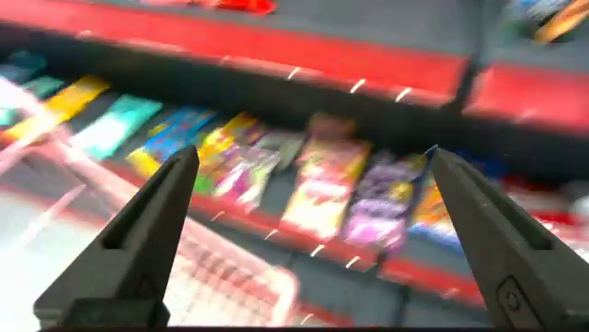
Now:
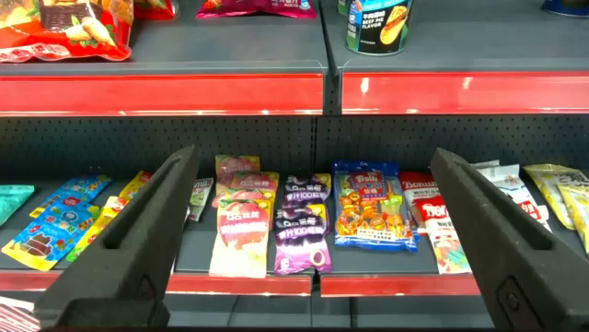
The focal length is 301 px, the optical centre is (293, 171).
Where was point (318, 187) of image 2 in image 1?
[409, 166]
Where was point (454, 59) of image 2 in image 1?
out of view
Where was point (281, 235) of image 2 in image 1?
[360, 203]
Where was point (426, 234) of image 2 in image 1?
hidden
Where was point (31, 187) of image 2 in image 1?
[159, 105]
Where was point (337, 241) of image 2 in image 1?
[415, 224]
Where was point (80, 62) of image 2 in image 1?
[230, 11]
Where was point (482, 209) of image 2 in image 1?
on the gripper
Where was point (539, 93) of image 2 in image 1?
out of view
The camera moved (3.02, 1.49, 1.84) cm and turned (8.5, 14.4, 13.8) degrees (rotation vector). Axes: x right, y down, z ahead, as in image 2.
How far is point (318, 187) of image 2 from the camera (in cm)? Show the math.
Same point in image 1: (409, 166)
Lens distortion: small
Without the rotation = (409, 166) rotated by (-8.5, -14.4, -13.8) degrees = (330, 192)
Disparity in x = 330 - 318 = 12 px
Pixels from centre = 330 - 293 = 37 px
Depth = (focal length * move right - pixels from centre * move ahead) / disparity = (301 * 3.02 - 37 * 1.84) / 12 = (909.02 - 68.08) / 12 = 840.94 / 12 = 70.1 cm
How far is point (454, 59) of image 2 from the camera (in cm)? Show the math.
Same point in image 1: out of view, so can't triangulate
Depth ≈ 29.6 cm
